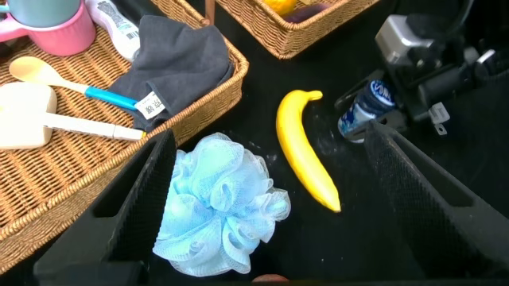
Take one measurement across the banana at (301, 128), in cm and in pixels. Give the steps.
Physical span ≈ 15.5 cm
Endpoints: (295, 90), (313, 196)
Apparent span = √((313 − 295)² + (196 − 90)²) = 108 px
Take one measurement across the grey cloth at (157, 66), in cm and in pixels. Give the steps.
Physical span ≈ 16.0 cm
Endpoints: (118, 93), (215, 27)
Apparent span = √((215 − 118)² + (93 − 27)²) = 117 px
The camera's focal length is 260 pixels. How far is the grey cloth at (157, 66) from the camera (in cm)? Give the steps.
Depth = focal length × physical span ÷ apparent span = 260 × 16.0 ÷ 117 = 35.6 cm
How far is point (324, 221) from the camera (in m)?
0.33
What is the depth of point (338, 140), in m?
0.39
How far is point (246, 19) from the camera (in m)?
0.44
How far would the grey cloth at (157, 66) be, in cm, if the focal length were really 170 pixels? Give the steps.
Depth = focal length × physical span ÷ apparent span = 170 × 16.0 ÷ 117 = 23.2 cm
